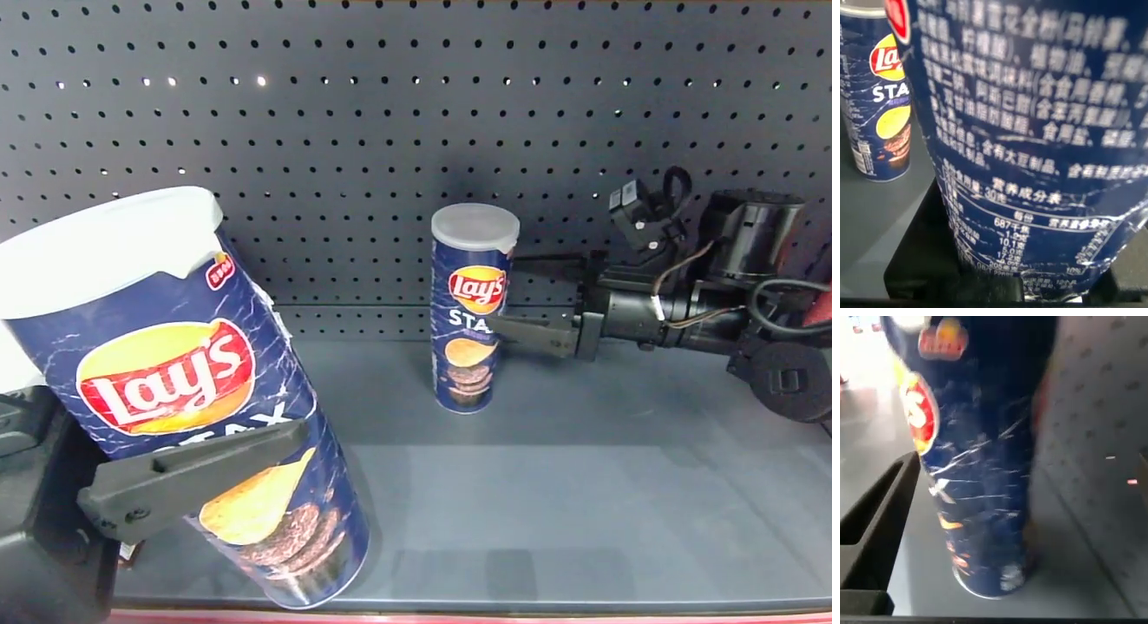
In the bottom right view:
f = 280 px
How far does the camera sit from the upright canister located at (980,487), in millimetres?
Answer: roughly 125 mm
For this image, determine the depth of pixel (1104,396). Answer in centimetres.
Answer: roughly 19.4 cm
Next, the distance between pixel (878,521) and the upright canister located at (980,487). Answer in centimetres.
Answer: roughly 5.0 cm
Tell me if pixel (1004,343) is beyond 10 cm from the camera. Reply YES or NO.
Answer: NO
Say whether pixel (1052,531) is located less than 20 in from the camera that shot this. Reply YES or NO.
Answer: YES
